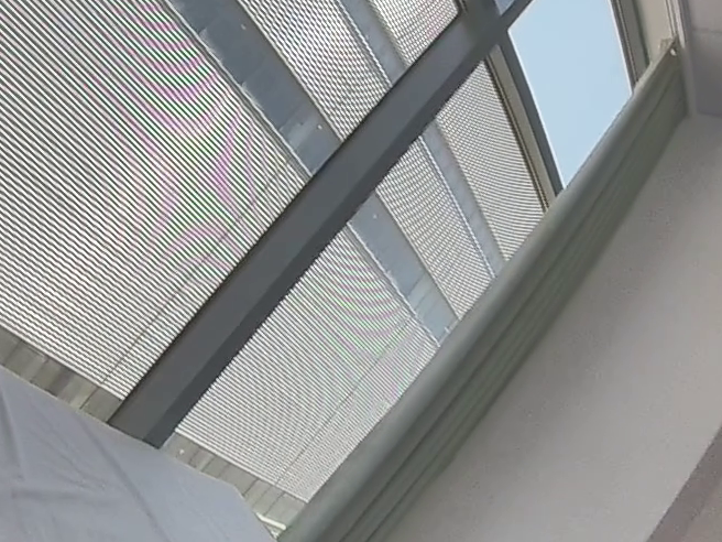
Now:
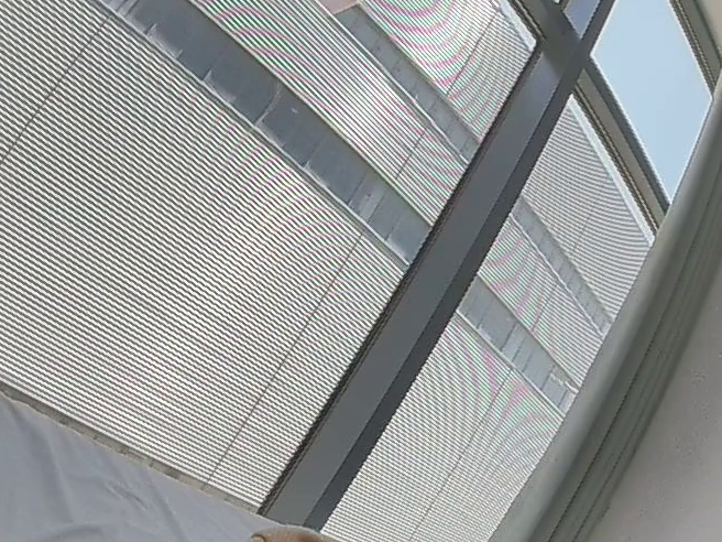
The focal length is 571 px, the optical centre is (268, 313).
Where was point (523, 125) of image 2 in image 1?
[427, 86]
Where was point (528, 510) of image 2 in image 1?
[369, 452]
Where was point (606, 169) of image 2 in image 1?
[507, 142]
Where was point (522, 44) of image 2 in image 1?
[445, 10]
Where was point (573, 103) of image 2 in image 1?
[482, 74]
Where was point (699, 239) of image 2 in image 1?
[586, 224]
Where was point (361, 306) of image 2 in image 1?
[230, 238]
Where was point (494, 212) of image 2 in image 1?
[374, 167]
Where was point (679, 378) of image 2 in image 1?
[539, 354]
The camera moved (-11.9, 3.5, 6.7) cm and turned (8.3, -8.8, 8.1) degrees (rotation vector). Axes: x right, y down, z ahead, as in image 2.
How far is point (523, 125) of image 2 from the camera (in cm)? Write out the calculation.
Same point in image 1: (427, 86)
Lens distortion: too large to triangulate
Estimated depth: about 150.3 cm
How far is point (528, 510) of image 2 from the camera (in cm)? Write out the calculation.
Same point in image 1: (369, 452)
Lens distortion: too large to triangulate
Estimated depth: about 163.9 cm
